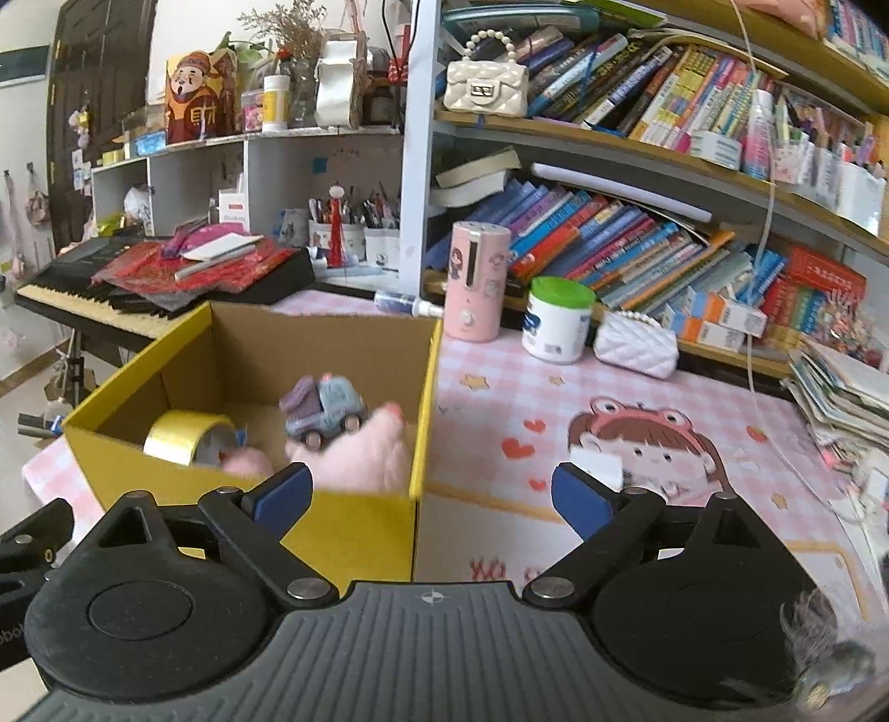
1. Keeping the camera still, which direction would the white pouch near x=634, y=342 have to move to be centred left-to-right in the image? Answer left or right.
left
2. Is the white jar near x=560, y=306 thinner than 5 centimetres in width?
nope
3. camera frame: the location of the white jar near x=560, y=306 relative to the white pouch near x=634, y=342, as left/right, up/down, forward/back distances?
left 11.5 centimetres / up 4.4 centimetres / back 0.8 centimetres
